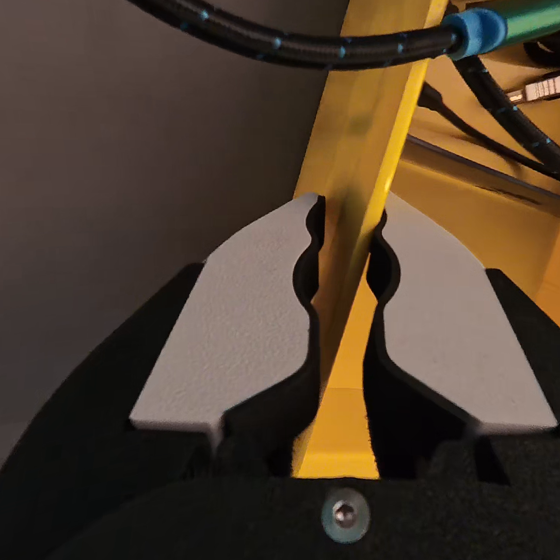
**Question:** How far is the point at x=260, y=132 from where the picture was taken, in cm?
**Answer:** 18.6 cm.

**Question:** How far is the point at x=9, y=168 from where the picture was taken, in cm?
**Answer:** 17.1 cm.

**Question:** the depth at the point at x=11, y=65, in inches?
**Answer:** 6.3 in.

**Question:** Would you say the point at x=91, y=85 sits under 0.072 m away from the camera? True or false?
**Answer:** False.

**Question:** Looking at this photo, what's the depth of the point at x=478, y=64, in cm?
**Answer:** 10.1 cm.

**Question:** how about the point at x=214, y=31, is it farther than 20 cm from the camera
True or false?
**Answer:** False.

